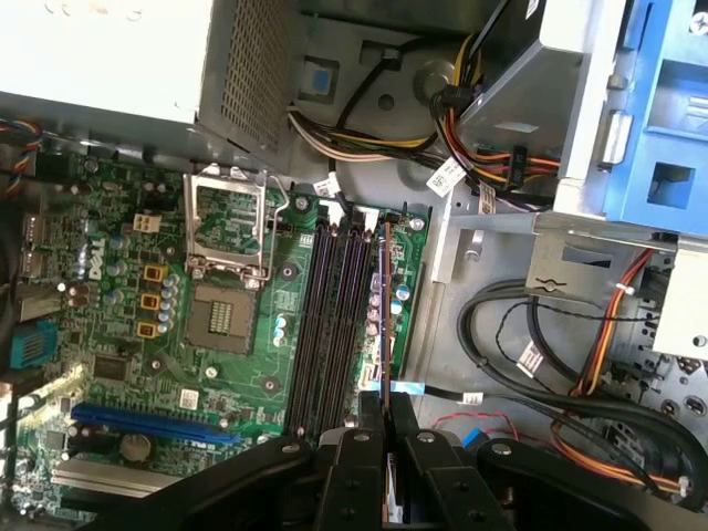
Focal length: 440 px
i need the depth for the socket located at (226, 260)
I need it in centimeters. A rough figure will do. 27
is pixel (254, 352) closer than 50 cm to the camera yes
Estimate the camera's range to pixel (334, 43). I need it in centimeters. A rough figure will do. 27
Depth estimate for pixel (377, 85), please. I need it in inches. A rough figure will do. 11
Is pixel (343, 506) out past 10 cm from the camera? no
